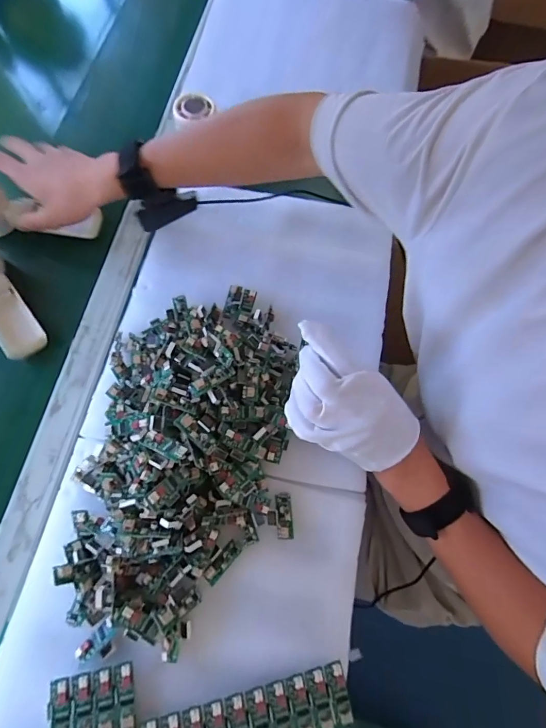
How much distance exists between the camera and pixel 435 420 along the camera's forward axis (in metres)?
0.38

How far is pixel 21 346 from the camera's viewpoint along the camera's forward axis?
0.43 meters

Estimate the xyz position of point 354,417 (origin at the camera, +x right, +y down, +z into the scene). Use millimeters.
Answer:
(63, 42, 302)

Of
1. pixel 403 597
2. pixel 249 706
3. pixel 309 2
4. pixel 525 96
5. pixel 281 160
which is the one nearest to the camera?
pixel 525 96

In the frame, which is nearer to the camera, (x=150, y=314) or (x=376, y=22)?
(x=150, y=314)

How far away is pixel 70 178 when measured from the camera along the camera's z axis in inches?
15.84

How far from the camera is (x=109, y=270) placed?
47.6cm

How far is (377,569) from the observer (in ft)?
1.76

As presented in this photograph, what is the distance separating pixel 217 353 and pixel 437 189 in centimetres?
21.0

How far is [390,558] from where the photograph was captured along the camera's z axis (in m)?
0.53

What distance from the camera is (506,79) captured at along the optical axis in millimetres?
218

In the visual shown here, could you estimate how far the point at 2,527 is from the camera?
14.80 inches

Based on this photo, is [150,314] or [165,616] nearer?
[165,616]

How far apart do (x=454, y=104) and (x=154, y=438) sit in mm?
315

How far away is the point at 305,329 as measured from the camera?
1.053 ft

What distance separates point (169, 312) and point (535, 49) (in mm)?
1406

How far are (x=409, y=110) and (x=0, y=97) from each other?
1166 mm

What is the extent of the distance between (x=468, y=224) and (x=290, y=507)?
0.887 ft

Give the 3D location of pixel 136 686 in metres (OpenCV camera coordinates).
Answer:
(-0.104, 0.245, 0.300)

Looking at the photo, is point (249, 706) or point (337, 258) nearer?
point (249, 706)

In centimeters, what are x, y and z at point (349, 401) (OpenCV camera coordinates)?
(5.9, 2.9, 30.0)

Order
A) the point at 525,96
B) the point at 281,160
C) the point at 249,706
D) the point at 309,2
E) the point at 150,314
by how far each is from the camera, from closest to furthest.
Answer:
the point at 525,96, the point at 249,706, the point at 281,160, the point at 150,314, the point at 309,2

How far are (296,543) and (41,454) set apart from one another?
273 mm
